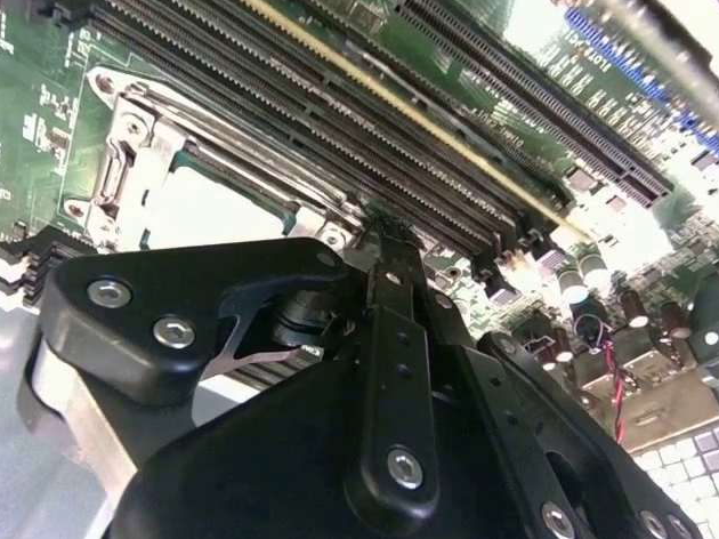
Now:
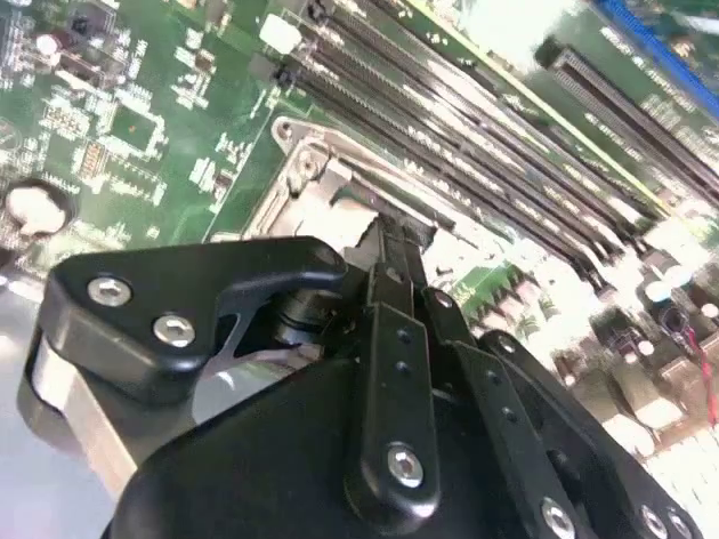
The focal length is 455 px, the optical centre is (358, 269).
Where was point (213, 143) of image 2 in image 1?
[35, 95]
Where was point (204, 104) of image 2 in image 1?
[10, 48]
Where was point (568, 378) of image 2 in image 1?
hidden
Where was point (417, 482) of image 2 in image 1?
on the gripper
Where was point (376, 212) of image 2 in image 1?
[222, 183]
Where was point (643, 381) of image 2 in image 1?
hidden
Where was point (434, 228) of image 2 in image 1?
[297, 205]
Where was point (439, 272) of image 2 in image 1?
hidden
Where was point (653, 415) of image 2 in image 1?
hidden
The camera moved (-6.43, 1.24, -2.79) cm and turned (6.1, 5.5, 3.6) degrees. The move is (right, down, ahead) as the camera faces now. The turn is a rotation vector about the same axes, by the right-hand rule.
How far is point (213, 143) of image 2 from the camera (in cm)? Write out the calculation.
Same point in image 1: (35, 95)
Lens distortion: small
With the camera's turn undone = (35, 95) rotated by (-6.1, -5.5, -3.6) degrees = (-33, 160)
Disparity in x = -33 − 213 = -246 px
Pixels from centre = -33 − 358 = -391 px
Depth = (focal length × move right − pixels from centre × move ahead) / disparity = (455 × (-6.43) − (-391) × (-2.79)) / (-246) = (-2925.65 − 1090.89) / (-246) = -4016.54 / (-246) = 16.3 cm
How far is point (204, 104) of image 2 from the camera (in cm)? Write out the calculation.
Same point in image 1: (10, 48)
Lens distortion: small
With the camera's turn undone = (10, 48) rotated by (-6.1, -5.5, -3.6) degrees = (-60, 114)
Disparity in x = -60 − 204 = -264 px
Pixels from centre = -60 − 358 = -418 px
Depth = (focal length × move right − pixels from centre × move ahead) / disparity = (455 × (-6.43) − (-418) × (-2.79)) / (-264) = (-2925.65 − 1166.22) / (-264) = -4091.87 / (-264) = 15.5 cm
